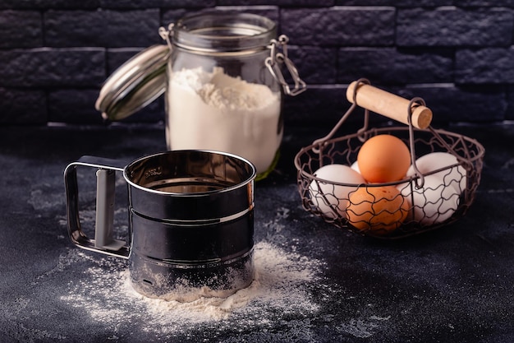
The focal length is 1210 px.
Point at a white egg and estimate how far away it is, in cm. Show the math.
Position in the image: (441, 163)
Edge pixels: (417, 159), (466, 178)
Size in the image = √((466 - 417)² + (178 - 159)²) = 53 px
True size ≈ 4.9 cm
Distance = focal length × true size / size in the image = 1210 × 4.9 / 53 = 111.9 cm
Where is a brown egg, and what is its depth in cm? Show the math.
Position in the image: (383, 159)
Edge pixels: (358, 164), (410, 154)
Size in the image = √((410 - 358)² + (164 - 154)²) = 53 px
True size ≈ 4.7 cm
Distance = focal length × true size / size in the image = 1210 × 4.7 / 53 = 107.3 cm
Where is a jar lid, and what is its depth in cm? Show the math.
Position in the image: (134, 84)
Edge pixels: (102, 116), (168, 49)
Size in the image = √((168 - 102)² + (116 - 49)²) = 94 px
True size ≈ 9.5 cm
Distance = focal length × true size / size in the image = 1210 × 9.5 / 94 = 122.3 cm
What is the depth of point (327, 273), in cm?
101.5
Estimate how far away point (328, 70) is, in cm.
136.8
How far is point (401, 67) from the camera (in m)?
1.368
